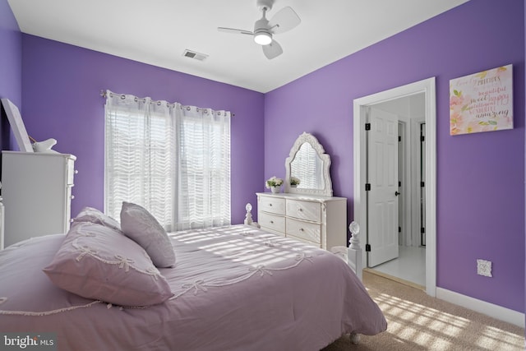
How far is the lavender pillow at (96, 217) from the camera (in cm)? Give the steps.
Edge pixels: (72, 219), (120, 227)
Real size ≈ 33.0 cm
Size in the image = sqrt((120 - 72)^2 + (227 - 219)^2) = 49 px
Focal length ≈ 260 px
Distance from the camera = focal length * real size / size in the image = 260 * 33.0 / 49 = 175.1 cm
